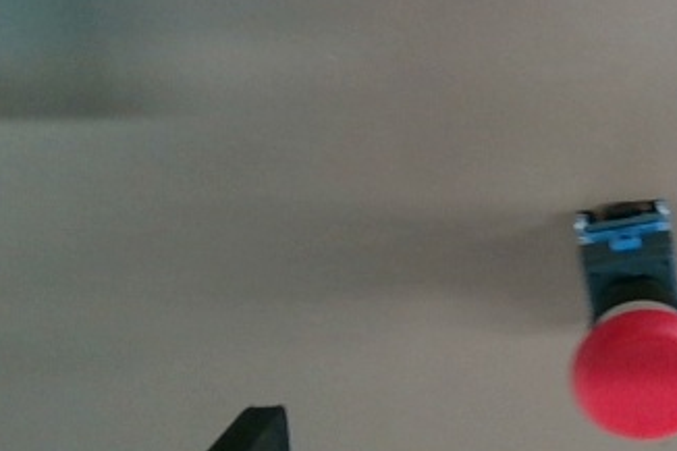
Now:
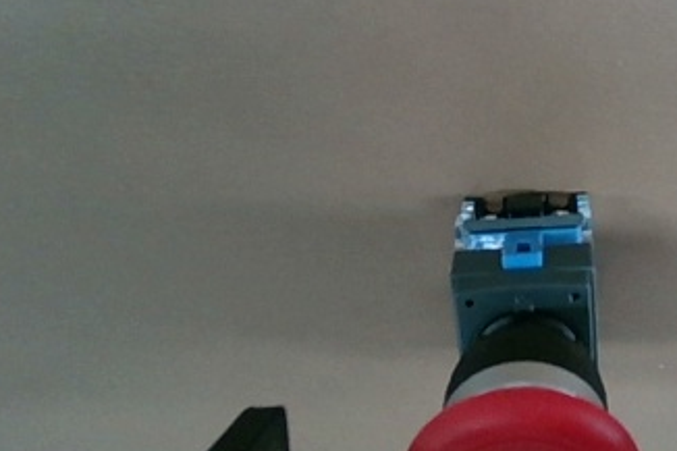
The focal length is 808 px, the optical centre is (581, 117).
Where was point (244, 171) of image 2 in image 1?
[426, 209]
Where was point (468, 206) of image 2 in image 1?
[582, 217]
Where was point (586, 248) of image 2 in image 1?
[668, 233]
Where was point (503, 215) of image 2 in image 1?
[607, 219]
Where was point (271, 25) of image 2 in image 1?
[439, 109]
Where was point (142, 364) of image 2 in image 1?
[363, 355]
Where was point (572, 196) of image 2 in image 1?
[652, 202]
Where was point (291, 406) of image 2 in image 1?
[468, 377]
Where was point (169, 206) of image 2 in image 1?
[377, 239]
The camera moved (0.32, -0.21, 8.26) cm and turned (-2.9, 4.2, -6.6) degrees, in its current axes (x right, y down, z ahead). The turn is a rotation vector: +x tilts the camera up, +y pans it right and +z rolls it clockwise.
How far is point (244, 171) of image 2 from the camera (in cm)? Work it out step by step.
Match in image 1: (426, 209)
Lens distortion: small
Without the rotation = (426, 209) rotated by (2.9, -4.2, 6.6) degrees = (357, 147)
Parallax in x = 357 - 244 = 113 px
Pixels from centre = 357 - 581 = -224 px
Depth = (focal length · move right - pixels from centre · move ahead) / parallax = (808 · 0.32 - (-224) · 8.26) / 113 = (258.56 - (-1850.24)) / 113 = 2108.8 / 113 = 18.7 cm
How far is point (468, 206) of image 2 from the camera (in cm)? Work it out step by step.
Match in image 1: (582, 217)
Lens distortion: small
Without the rotation = (582, 217) rotated by (2.9, -4.2, 6.6) degrees = (514, 172)
Parallax in x = 514 - 468 = 46 px
Pixels from centre = 514 - 581 = -67 px
Depth = (focal length · move right - pixels from centre · move ahead) / parallax = (808 · 0.32 - (-67) · 8.26) / 46 = (258.56 - (-553.42)) / 46 = 811.98 / 46 = 17.7 cm
